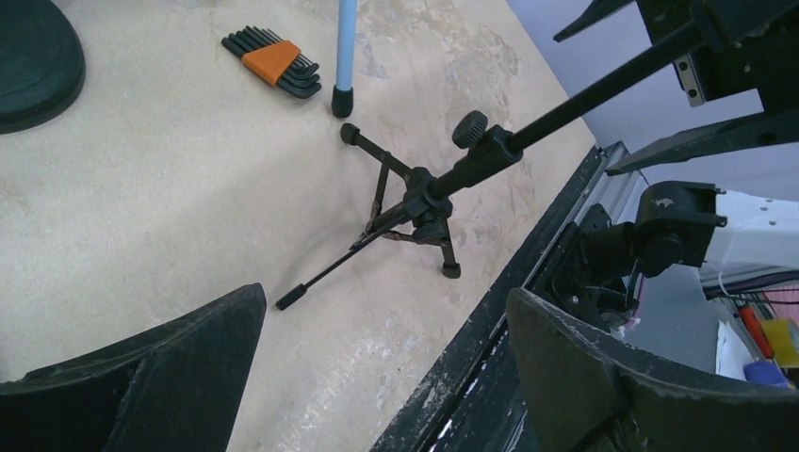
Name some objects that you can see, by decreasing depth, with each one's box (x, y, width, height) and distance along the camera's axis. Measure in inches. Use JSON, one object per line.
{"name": "white paper sheet", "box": [716, 321, 39, 59], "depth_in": 26.7}
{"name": "black round base", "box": [442, 264, 19, 15], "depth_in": 14.7}
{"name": "black round base", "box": [332, 87, 21, 32], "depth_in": 13.9}
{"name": "hex key set", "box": [221, 25, 100, 74], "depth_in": 13.0}
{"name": "light blue rod", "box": [335, 0, 22, 91], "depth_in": 12.6}
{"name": "black tripod stand", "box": [276, 0, 521, 310], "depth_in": 10.9}
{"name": "black round base", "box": [0, 0, 85, 134], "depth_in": 9.2}

